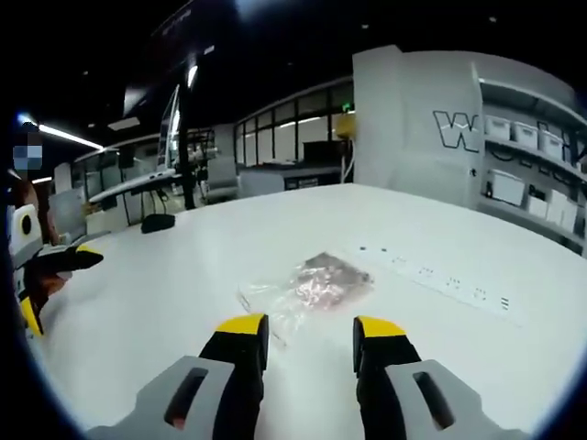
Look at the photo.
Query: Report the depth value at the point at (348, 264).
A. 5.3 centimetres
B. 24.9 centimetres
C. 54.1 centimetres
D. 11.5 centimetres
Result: B. 24.9 centimetres
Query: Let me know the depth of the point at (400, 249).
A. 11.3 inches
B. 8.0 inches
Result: A. 11.3 inches
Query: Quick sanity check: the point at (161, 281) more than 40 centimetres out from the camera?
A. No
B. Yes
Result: A. No
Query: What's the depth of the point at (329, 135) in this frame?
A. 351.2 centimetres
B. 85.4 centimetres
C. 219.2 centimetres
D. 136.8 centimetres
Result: A. 351.2 centimetres
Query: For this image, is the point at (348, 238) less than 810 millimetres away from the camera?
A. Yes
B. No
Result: A. Yes
